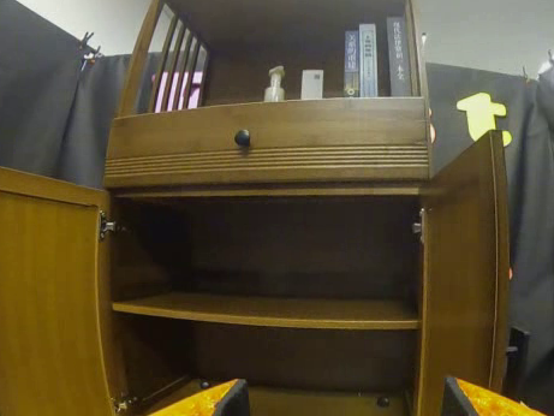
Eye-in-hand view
what is distance of the spot at x=438, y=118 to the camera
I need it in mm. Roughly is fine. Return JSON.
Answer: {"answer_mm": 1389}
How far away does the spot at x=462, y=330 sit from the point where this was shot? I need it in mm. Roughly is fine. Return JSON.
Answer: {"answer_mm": 329}
Find which of the spot at x=516, y=213 and the spot at x=346, y=220 lies farther from the camera. Return JSON.
Answer: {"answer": "spot at x=516, y=213"}
Work out how far the spot at x=493, y=339 is from the camera's viewpoint. I need it in mm. Roughly is fine. Return JSON.
Answer: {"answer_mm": 244}
